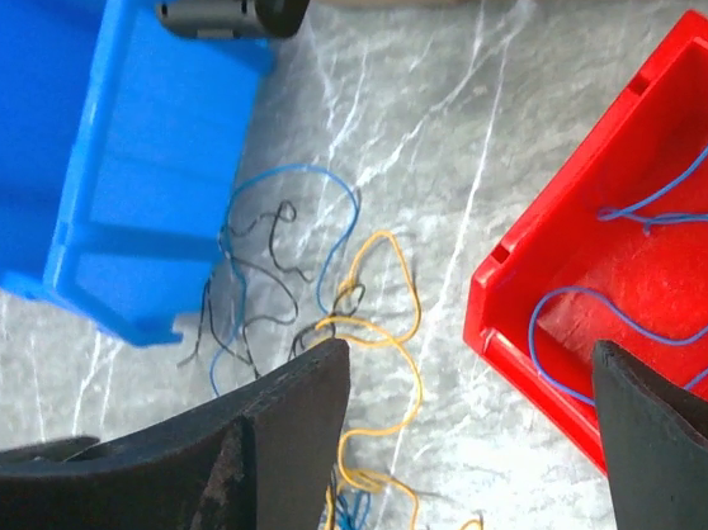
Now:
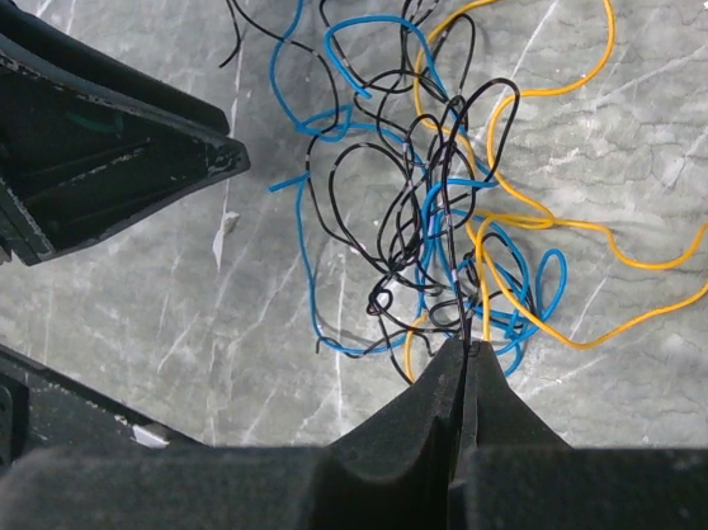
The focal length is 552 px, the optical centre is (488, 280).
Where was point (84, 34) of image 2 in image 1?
[119, 396]
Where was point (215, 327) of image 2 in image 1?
out of view
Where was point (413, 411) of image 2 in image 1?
on the gripper
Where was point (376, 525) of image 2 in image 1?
on the gripper
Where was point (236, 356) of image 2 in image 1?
out of view
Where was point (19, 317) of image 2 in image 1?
out of view
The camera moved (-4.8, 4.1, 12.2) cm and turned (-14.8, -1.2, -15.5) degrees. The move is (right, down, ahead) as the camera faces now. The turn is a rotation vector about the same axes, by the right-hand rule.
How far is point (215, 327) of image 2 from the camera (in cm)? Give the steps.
Same point in image 1: out of view, so can't triangulate
Depth ≈ 29.6 cm
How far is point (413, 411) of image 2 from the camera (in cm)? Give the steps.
Same point in image 1: it moves with the camera, so can't triangulate
Depth ≈ 9.2 cm
